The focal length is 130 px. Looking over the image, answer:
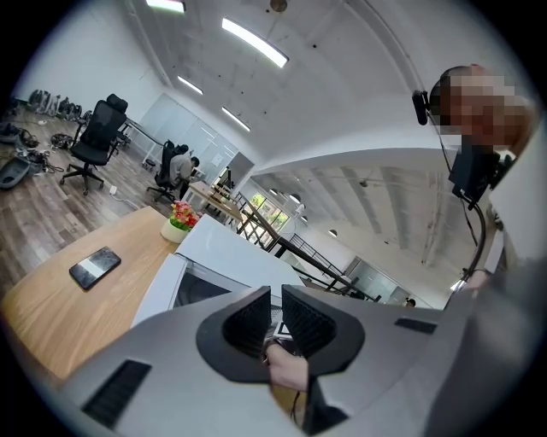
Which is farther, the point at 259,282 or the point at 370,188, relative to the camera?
the point at 370,188

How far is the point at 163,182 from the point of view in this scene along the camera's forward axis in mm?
1789

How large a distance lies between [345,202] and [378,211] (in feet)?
4.437

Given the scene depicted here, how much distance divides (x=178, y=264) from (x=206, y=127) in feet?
18.577

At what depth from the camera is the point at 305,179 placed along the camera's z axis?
5345 millimetres

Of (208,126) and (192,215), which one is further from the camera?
(208,126)

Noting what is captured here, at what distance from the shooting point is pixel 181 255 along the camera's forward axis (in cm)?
18.6

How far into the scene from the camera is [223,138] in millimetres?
4236

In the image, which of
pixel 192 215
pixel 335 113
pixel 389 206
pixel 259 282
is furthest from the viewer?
pixel 389 206

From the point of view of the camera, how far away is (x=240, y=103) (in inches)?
137.18

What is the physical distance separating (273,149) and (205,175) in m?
2.839

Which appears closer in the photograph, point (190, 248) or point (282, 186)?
point (190, 248)

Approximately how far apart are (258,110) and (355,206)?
476.2 cm

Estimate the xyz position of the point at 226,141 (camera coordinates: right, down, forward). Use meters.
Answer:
(-1.848, -3.052, 4.314)

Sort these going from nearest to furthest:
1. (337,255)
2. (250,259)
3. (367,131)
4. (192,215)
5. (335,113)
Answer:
1. (250,259)
2. (192,215)
3. (367,131)
4. (335,113)
5. (337,255)

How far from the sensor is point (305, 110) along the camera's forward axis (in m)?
2.394

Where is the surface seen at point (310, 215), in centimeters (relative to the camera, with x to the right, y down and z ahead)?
(181.2, -26.9, 646.7)

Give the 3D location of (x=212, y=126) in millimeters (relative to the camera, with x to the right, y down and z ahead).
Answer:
(-2321, -3486, 3872)

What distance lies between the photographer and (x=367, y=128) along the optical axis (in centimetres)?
117.1

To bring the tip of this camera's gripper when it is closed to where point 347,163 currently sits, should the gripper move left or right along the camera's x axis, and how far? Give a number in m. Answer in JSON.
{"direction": "right", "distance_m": 0.805}

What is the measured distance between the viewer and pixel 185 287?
1.082 ft

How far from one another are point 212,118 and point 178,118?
131.0cm

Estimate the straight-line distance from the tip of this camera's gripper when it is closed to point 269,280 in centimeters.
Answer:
24.4

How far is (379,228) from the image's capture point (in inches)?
165.50

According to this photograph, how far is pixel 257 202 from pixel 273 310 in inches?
224.66

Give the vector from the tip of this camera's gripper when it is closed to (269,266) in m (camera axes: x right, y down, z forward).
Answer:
(-0.027, 0.101, 0.309)

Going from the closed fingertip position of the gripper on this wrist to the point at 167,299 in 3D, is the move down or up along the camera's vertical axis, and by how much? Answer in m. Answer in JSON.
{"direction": "down", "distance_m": 0.034}
